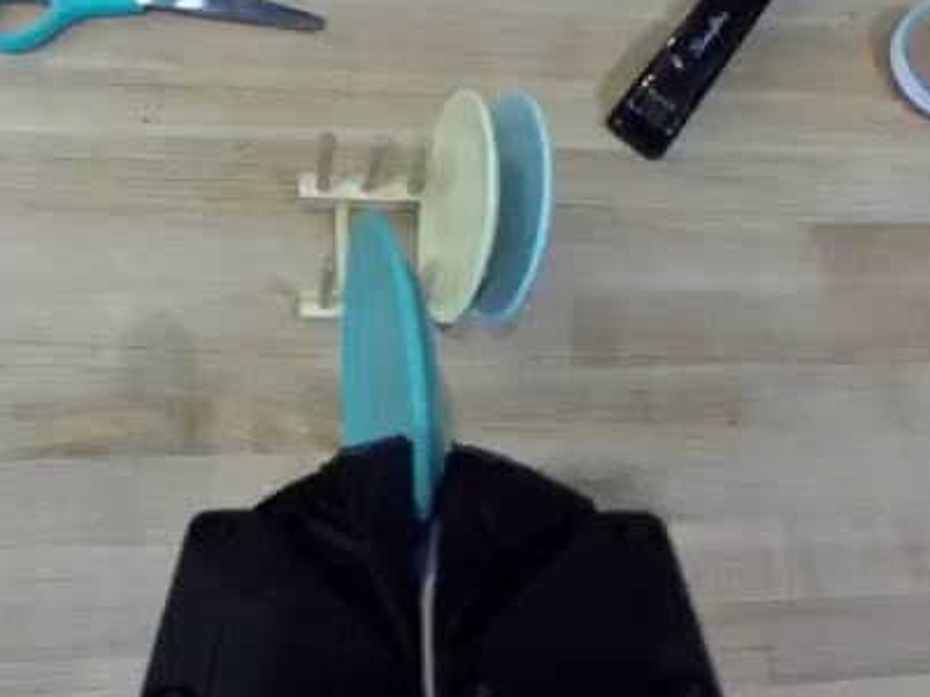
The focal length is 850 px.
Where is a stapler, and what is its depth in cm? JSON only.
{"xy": [684, 68], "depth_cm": 47.1}
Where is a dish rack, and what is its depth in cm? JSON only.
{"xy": [340, 189], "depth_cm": 47.3}
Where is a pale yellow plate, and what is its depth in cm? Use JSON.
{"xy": [456, 203], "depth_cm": 42.1}
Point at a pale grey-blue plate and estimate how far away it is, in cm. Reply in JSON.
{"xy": [521, 200], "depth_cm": 39.4}
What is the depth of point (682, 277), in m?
0.508
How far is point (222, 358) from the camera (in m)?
0.460
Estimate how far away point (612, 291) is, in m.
0.500
